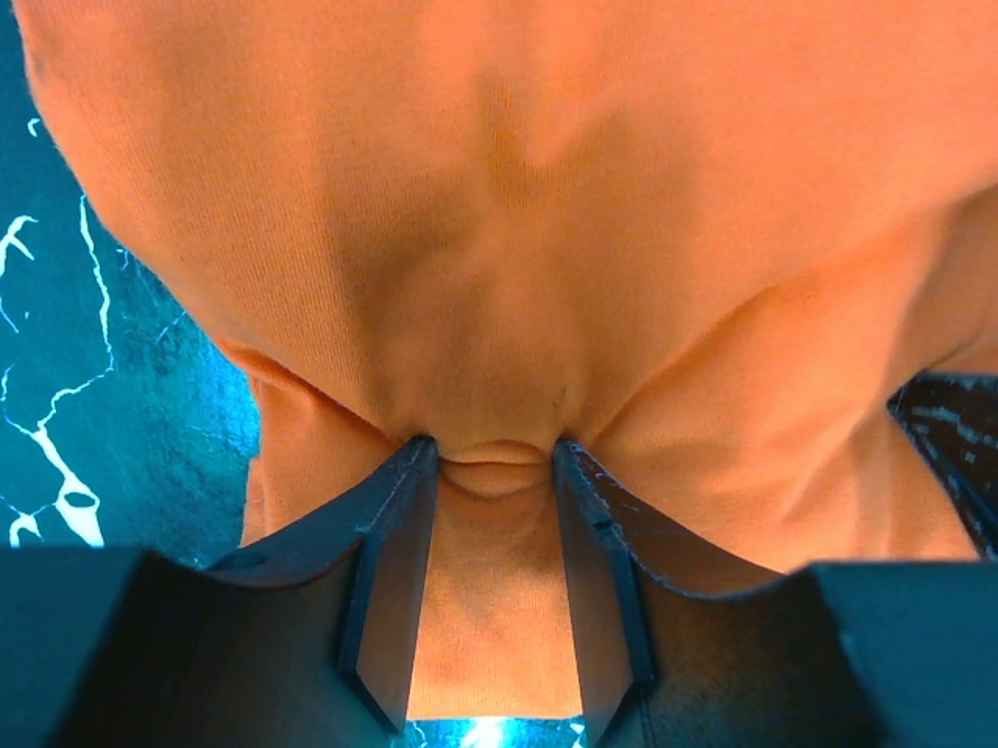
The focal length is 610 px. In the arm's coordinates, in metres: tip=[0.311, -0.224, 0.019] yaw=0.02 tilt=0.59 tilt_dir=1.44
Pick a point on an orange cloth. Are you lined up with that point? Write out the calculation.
Orange cloth: pixel (671, 234)
Where the gripper would land: (493, 458)
Offset right in the image ~ 0.032 m
Offset up in the image ~ 0.054 m
Image right, in the arm's axes = (cos(yaw), sin(yaw)) = (cos(0.02), sin(0.02)) = (1.000, 0.020)
Image up, in the arm's axes = (-sin(yaw), cos(yaw)) = (-0.020, 1.000)
Move = offset right * image right + offset up * image up = 0.032 * (1.000, 0.020) + 0.054 * (-0.020, 1.000) = (0.031, 0.055) m
New position = tip + move = (0.311, -0.224) + (0.031, 0.055) = (0.342, -0.169) m
Length of the move = sqrt(0.031**2 + 0.055**2) = 0.063 m
Lined up (within 0.02 m)? 0.063 >= 0.02, so no
